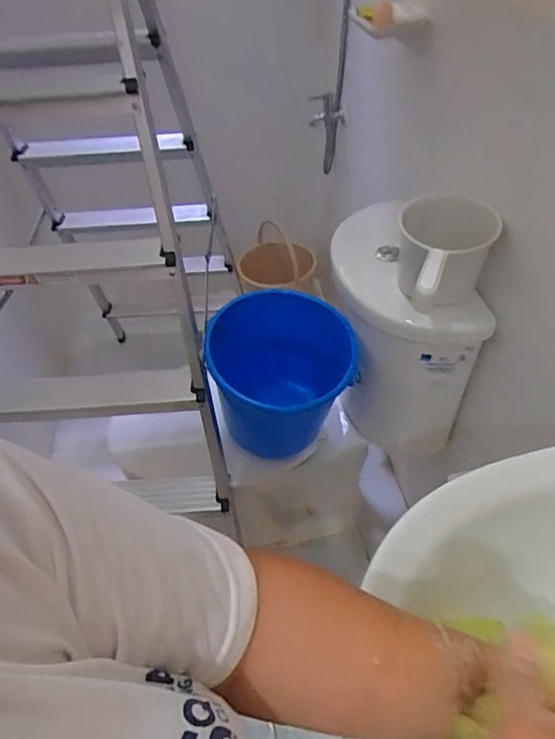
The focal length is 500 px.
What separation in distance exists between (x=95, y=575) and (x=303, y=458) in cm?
82.0

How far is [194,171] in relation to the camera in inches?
46.13

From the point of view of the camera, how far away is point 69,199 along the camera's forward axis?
1.22 m

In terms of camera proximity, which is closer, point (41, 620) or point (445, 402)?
point (41, 620)

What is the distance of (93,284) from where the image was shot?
5.390ft

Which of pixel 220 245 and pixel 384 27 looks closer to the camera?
pixel 384 27

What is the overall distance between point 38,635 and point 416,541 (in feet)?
1.12

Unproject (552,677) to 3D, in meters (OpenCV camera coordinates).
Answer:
(0.139, 0.156, 0.254)

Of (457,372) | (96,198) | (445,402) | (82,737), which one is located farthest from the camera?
(96,198)

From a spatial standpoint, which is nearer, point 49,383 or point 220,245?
point 49,383

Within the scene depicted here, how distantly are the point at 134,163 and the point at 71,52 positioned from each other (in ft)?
0.80

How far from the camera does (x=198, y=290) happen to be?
5.298ft

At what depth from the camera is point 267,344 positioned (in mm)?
1055

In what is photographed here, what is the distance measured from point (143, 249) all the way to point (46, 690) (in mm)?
726

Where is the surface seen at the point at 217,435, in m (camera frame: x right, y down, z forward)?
(-0.112, 0.123, 0.933)

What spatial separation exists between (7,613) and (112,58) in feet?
2.94

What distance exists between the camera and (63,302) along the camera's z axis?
5.578ft

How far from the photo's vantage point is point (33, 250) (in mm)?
809

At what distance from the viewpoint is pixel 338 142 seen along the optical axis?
4.981 feet

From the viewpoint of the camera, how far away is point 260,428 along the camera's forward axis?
0.93m

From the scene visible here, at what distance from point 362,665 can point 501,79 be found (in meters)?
0.89

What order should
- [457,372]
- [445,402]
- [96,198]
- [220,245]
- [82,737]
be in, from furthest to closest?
[220,245]
[96,198]
[445,402]
[457,372]
[82,737]

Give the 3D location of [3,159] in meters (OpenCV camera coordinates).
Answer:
(-0.587, -0.451, 1.074)
